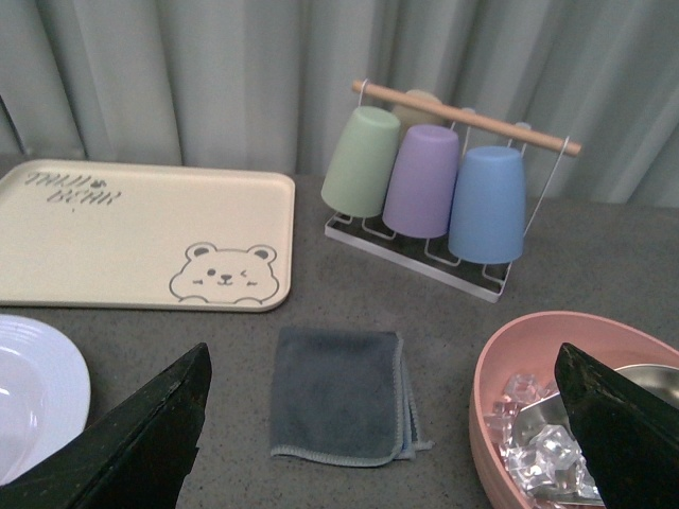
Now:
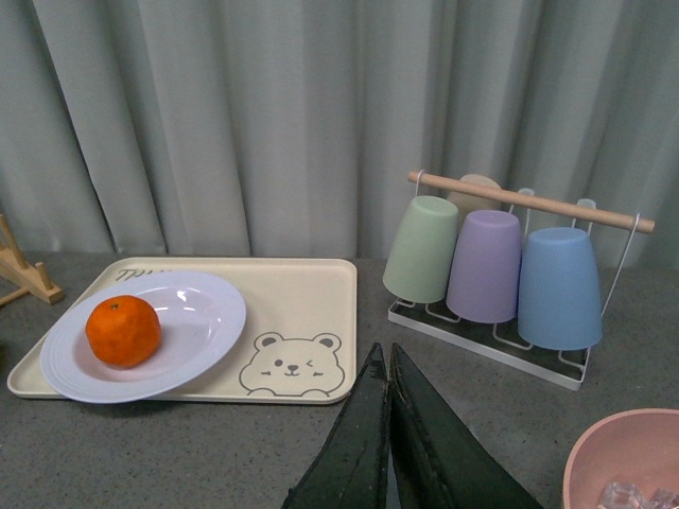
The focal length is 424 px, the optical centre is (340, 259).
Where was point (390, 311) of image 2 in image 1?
[327, 226]
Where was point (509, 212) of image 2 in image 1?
[450, 129]
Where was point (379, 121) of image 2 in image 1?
[324, 24]
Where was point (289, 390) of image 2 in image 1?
[221, 298]
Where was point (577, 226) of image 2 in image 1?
[512, 146]
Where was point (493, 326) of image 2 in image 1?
[426, 242]
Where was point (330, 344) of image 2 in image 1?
[265, 255]
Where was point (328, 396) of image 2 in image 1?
[261, 304]
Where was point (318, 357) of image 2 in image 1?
[253, 268]
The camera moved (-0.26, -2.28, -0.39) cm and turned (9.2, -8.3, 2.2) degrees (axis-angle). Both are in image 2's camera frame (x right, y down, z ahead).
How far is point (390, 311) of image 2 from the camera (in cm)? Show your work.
Same point in image 1: (327, 226)
Lens distortion: small
Corrected for the turn = (327, 226) rotated by (-9.2, 8.3, -2.2) degrees = (389, 294)
Parallax in y = 294 - 311 = -17 px
Pixels from centre = 294 - 259 = 35 px
Depth = (focal length * move down - pixels from centre * move ahead) / parallax = (424 * (-2.28) - 35 * (-0.39)) / (-17) = (-966.72 - (-13.65)) / (-17) = -953.07 / (-17) = 56.1 cm
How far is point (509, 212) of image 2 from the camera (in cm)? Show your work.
Same point in image 1: (450, 129)
Lens distortion: small
Corrected for the turn = (450, 129) rotated by (-9.2, 8.3, -2.2) degrees = (509, 191)
Parallax in y = 191 - 212 = -21 px
Pixels from centre = 191 - 259 = -68 px
Depth = (focal length * move down - pixels from centre * move ahead) / parallax = (424 * (-2.28) - (-68) * (-0.39)) / (-21) = (-966.72 - 26.52) / (-21) = -993.24 / (-21) = 47.3 cm
